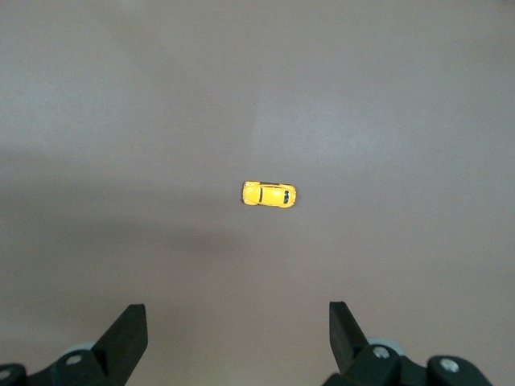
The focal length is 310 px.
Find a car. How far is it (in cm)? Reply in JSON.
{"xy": [269, 195], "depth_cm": 59.9}
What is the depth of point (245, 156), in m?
0.629
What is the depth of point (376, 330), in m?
0.660
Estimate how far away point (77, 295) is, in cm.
67.2
